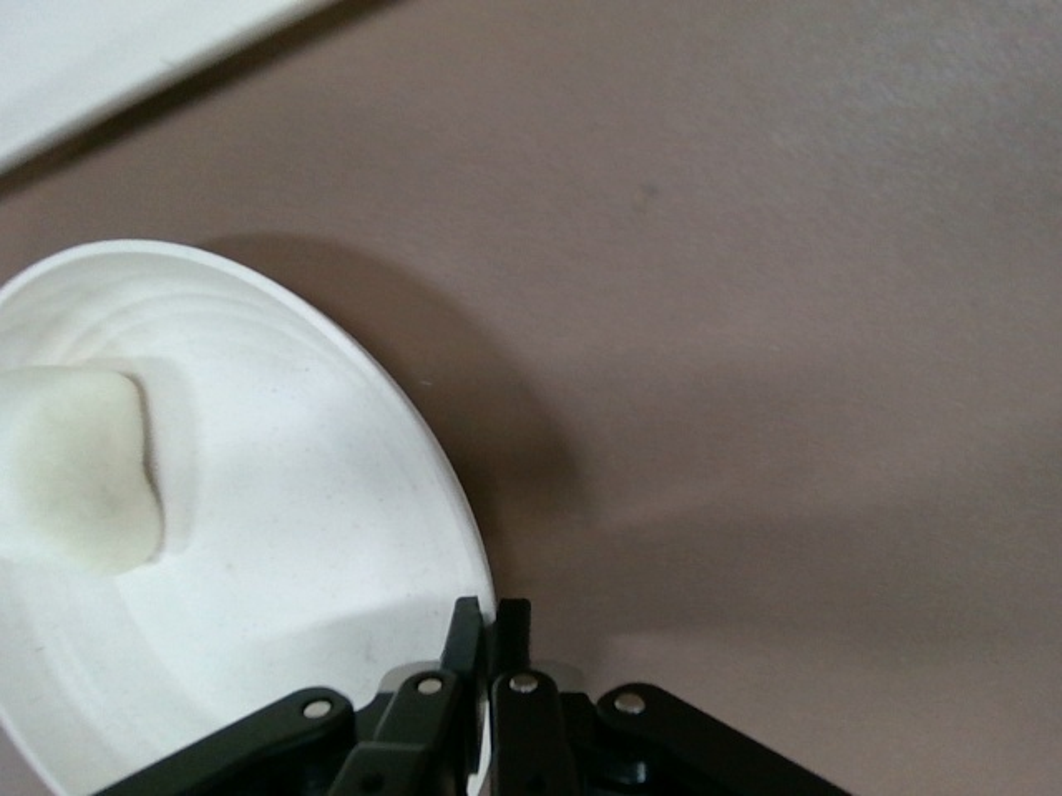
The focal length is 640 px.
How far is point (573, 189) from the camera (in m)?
0.152
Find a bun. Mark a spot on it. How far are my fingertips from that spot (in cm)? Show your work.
Where the fingertips would meet: at (492, 634), depth ≈ 16.4 cm
Bun: at (75, 473), depth ≈ 19.1 cm
Forward = object depth - fingertip depth = 19.1 - 16.4 = 2.7 cm
Right of the fingertips ≈ -12.7 cm
Down from the fingertips ≈ -3.8 cm
Total distance = sqrt(forward^2 + right^2 + down^2) = sqrt(2.7^2 + (-12.7)^2 + (-3.8)^2) = 13.5 cm
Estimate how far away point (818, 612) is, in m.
0.155
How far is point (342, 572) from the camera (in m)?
0.191
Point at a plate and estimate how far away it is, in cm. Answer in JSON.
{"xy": [317, 548], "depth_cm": 19.2}
